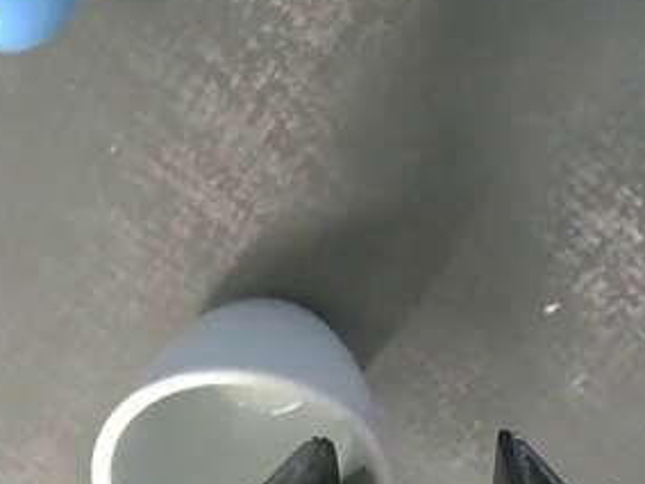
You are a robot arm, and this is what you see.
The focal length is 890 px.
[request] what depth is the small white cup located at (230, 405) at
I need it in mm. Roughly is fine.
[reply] 162 millimetres
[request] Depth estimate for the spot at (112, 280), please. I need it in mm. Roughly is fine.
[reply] 171 millimetres
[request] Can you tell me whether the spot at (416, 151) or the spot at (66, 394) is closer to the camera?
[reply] the spot at (416, 151)
